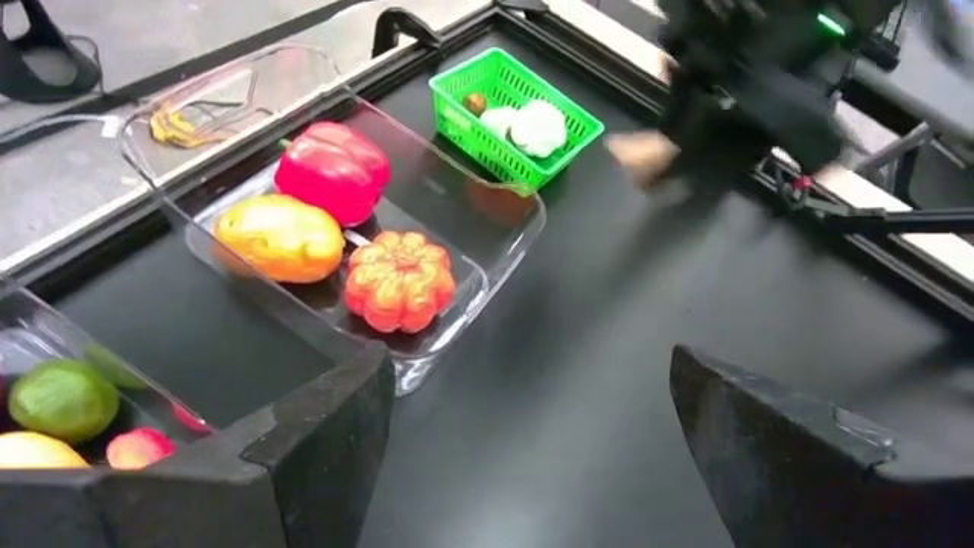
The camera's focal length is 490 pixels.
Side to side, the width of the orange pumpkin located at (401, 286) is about 0.078 m.
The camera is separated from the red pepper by 0.375 m.
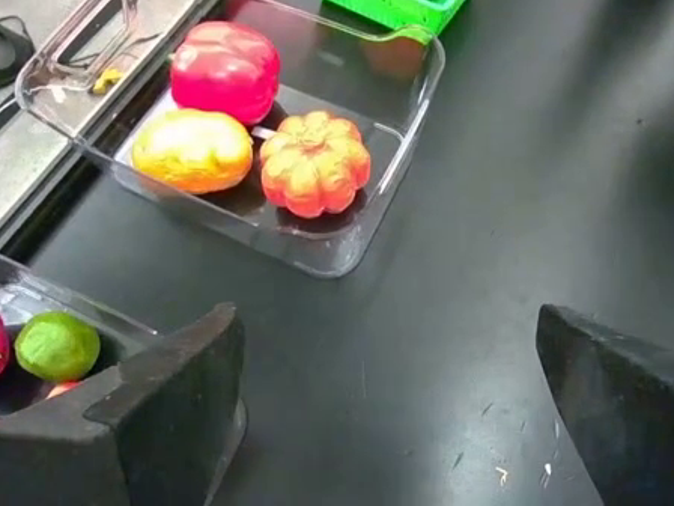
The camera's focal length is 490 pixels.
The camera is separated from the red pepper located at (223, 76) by 0.366 m.
